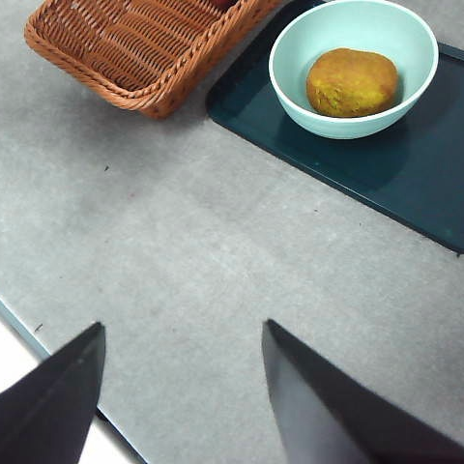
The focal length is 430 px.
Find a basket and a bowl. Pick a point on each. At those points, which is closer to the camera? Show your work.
Basket: pixel (142, 52), depth ~ 45.3 cm
Bowl: pixel (379, 26), depth ~ 35.7 cm
Depths: 35.7 < 45.3
Answer: bowl
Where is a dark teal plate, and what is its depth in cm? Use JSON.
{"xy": [416, 171], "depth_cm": 34.0}
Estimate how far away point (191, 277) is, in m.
0.35
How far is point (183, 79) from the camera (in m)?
0.37
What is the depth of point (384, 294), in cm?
31.2
